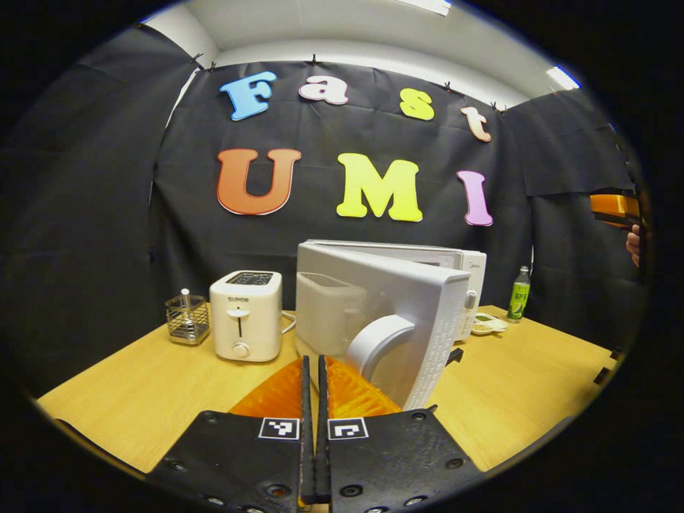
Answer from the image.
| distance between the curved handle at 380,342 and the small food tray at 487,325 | 61.6 centimeters |
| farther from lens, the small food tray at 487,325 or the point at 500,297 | the point at 500,297 |
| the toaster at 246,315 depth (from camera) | 32.1 centimeters |
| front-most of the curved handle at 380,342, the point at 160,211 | the curved handle at 380,342 |
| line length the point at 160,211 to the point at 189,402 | 74.0 centimeters |
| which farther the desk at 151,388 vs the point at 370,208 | the point at 370,208 |
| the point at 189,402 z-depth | 19.6 centimeters |
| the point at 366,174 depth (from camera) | 82.1 centimeters |
